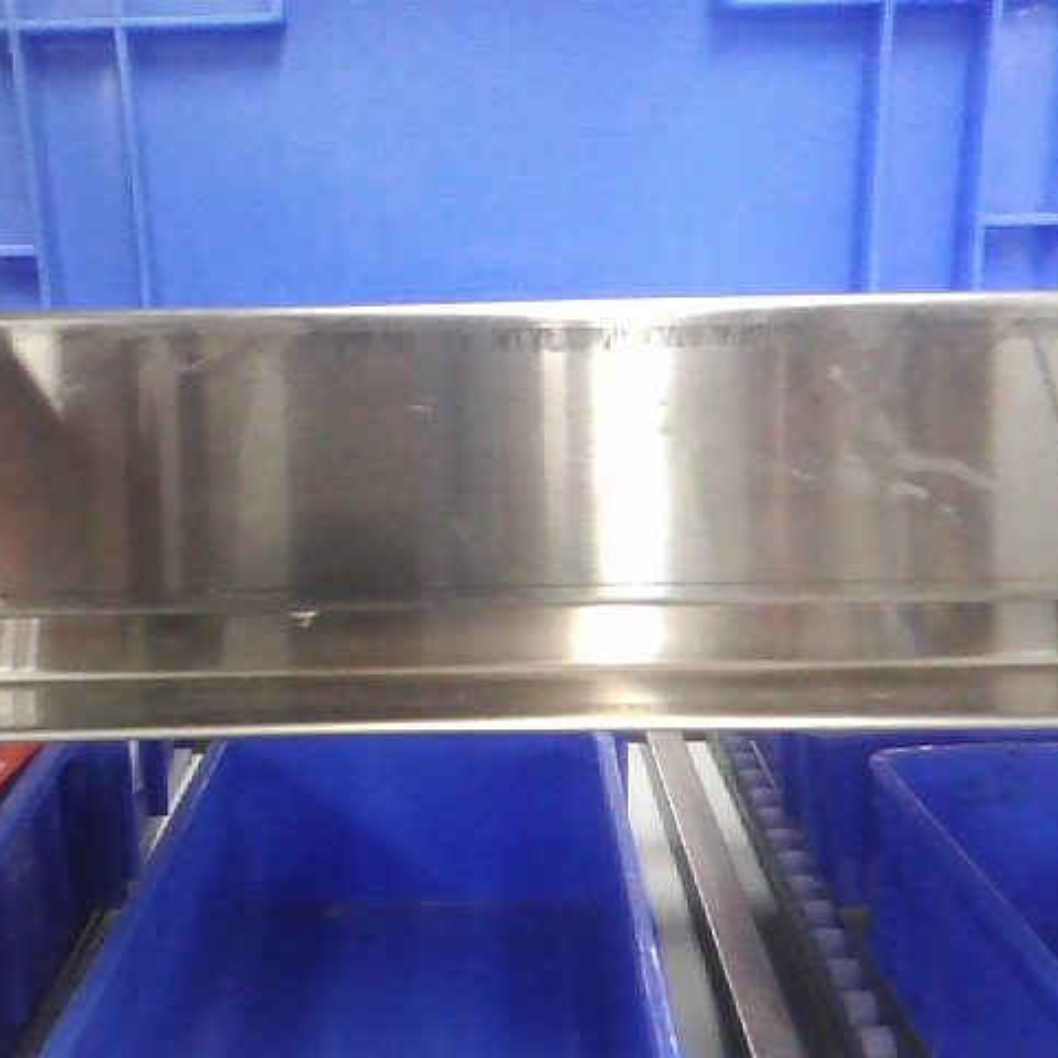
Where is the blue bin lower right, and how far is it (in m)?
(1021, 878), 0.857 m
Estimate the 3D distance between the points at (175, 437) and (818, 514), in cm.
14.6
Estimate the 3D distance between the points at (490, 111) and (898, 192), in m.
0.112
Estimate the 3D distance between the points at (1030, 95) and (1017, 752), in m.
0.673
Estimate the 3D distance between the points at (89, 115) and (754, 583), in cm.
21.1
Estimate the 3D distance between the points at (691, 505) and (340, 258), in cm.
12.1
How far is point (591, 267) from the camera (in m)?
0.295
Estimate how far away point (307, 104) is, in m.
0.287
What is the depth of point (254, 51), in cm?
28.3
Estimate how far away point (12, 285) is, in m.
0.301
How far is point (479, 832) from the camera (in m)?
0.912
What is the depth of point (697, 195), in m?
0.292
